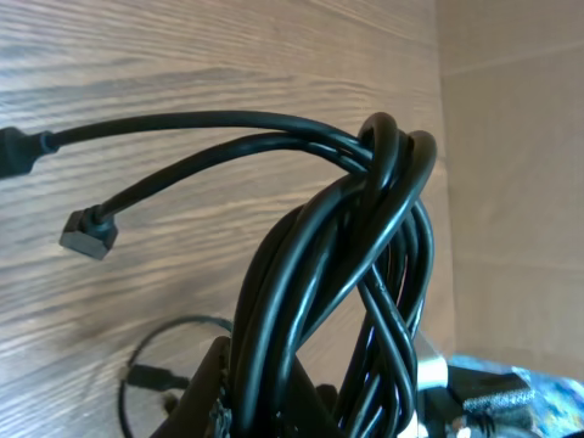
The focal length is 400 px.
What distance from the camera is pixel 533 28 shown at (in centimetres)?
71.4

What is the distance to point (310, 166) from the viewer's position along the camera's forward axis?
1.496ft

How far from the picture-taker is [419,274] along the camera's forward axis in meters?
0.122

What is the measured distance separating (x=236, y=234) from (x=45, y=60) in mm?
200

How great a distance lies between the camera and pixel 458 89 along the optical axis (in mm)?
801

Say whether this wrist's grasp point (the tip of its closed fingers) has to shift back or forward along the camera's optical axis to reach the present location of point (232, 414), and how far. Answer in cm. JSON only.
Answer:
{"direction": "back", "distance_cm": 2.4}

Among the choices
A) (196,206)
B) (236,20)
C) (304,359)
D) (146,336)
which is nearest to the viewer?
(146,336)

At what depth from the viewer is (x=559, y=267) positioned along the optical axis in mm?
759

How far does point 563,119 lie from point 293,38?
0.543 meters

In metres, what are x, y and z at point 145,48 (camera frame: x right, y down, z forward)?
(-0.109, -0.127, 0.285)

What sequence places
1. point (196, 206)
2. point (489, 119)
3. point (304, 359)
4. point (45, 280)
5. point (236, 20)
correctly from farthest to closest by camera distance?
point (489, 119), point (304, 359), point (236, 20), point (196, 206), point (45, 280)

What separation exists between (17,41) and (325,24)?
1.168 ft

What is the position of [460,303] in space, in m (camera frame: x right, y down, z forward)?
(0.358, 0.181, 0.875)

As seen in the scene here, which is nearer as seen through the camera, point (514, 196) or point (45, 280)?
point (45, 280)

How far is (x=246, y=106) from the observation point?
37.0 centimetres

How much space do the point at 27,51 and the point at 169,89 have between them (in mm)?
102

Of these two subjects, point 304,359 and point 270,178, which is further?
point 304,359

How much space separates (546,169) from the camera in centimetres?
74.2

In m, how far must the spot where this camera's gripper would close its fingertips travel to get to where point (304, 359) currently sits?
0.375

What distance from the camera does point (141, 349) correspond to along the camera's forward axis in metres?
0.284

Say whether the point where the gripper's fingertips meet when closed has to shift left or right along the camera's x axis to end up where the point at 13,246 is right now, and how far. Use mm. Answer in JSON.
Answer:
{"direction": "left", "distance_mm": 153}

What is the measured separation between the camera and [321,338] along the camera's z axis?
18.69 inches

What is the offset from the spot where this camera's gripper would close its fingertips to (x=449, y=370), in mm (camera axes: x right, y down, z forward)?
(73, 28, 72)

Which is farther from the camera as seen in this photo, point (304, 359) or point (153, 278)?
point (304, 359)

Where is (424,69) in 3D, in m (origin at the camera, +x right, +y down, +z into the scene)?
(0.239, -0.272, 0.741)

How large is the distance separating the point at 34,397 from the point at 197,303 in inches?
5.19

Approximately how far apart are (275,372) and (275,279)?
0.058 feet
